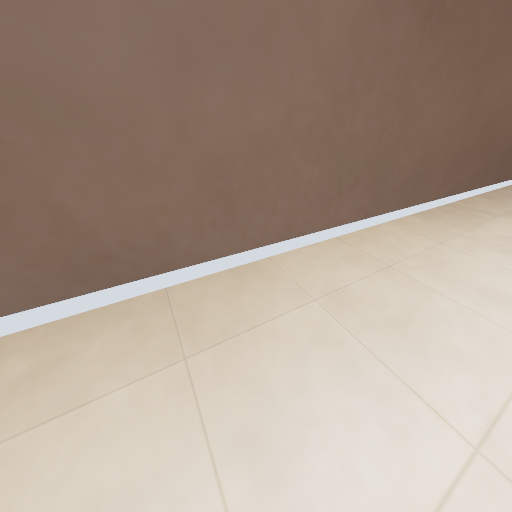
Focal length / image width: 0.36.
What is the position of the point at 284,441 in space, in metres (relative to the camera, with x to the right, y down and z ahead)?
(0.062, 0.404, 0.443)

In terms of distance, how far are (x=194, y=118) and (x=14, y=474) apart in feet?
3.204

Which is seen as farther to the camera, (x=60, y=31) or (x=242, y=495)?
(x=60, y=31)

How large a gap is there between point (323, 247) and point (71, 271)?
1135mm

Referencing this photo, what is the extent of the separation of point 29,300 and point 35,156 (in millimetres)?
498

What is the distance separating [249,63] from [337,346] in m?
0.983

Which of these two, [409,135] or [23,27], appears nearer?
[23,27]

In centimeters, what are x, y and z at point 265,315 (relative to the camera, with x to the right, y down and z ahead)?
(3.4, 21.5, 73.3)

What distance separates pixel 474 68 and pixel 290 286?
184.6 centimetres

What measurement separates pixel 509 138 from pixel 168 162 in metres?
3.332

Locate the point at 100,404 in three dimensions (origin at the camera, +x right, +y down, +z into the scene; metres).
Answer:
(-0.378, 0.361, 0.493)

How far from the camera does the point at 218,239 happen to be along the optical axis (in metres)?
0.974

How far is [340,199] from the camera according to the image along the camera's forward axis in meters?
1.264

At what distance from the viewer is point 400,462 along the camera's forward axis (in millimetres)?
419

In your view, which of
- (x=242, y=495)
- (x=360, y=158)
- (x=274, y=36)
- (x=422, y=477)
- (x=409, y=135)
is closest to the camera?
(x=242, y=495)

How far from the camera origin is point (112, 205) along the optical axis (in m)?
0.700

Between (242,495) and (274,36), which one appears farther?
(274,36)

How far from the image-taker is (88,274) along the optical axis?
0.769 m

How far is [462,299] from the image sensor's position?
82.3 cm

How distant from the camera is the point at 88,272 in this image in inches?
30.14

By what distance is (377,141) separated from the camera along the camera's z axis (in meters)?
1.176

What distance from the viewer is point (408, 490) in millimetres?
387

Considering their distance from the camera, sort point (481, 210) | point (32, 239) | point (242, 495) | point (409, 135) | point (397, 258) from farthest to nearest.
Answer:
point (481, 210)
point (409, 135)
point (397, 258)
point (32, 239)
point (242, 495)
